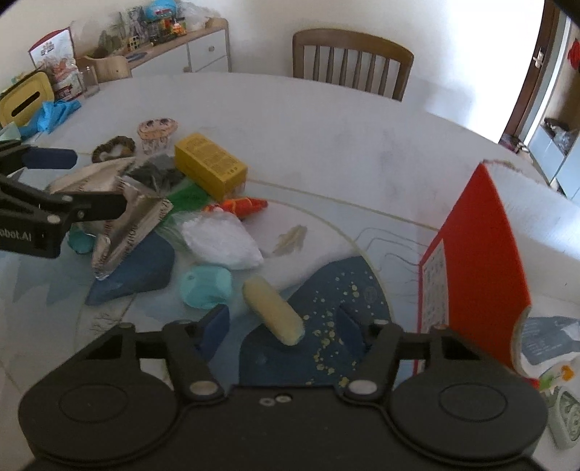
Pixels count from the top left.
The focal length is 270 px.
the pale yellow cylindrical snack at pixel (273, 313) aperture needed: 1.9cm
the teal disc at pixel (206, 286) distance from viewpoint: 17.0cm
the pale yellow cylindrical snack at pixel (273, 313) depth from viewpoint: 15.9cm
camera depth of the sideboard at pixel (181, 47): 67.5cm
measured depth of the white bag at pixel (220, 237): 19.0cm
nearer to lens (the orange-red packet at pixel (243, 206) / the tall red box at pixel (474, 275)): The tall red box
